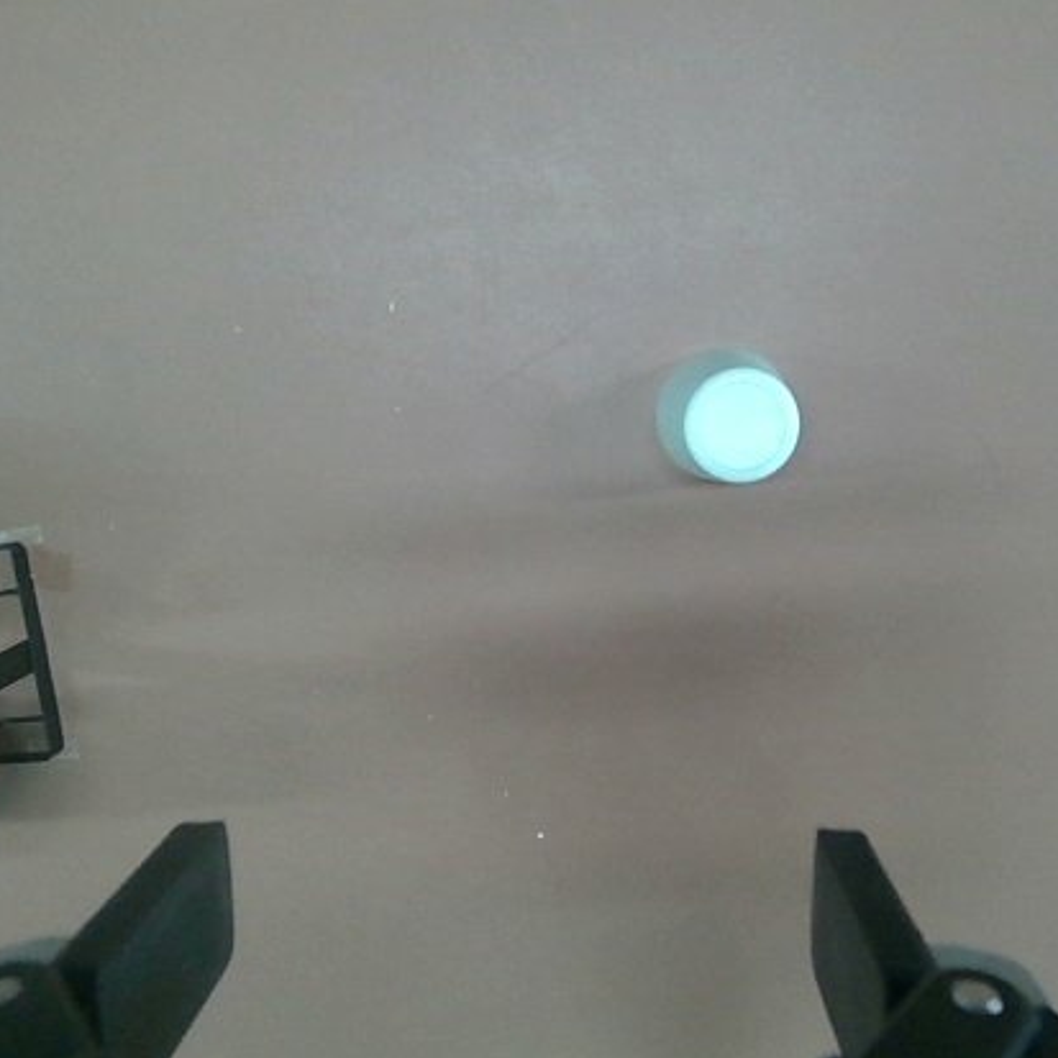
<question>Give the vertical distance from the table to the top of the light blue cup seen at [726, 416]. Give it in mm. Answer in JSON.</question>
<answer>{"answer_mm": 86}</answer>
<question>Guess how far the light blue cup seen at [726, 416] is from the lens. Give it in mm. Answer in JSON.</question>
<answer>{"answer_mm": 481}</answer>
